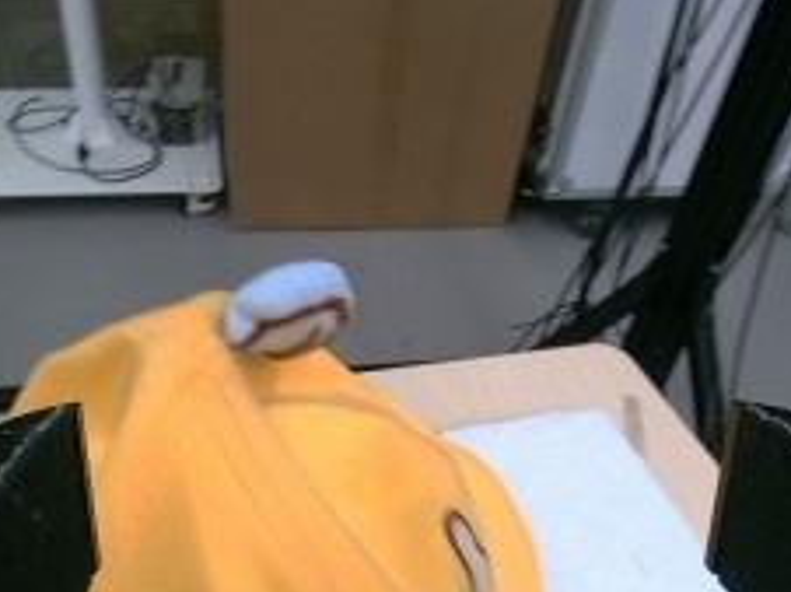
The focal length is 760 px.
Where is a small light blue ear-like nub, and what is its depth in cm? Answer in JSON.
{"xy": [288, 310], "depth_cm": 18.3}
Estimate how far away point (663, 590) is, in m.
0.456
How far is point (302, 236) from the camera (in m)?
1.935
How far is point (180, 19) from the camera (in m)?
2.186
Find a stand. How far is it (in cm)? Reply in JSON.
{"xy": [82, 141], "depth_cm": 204.3}
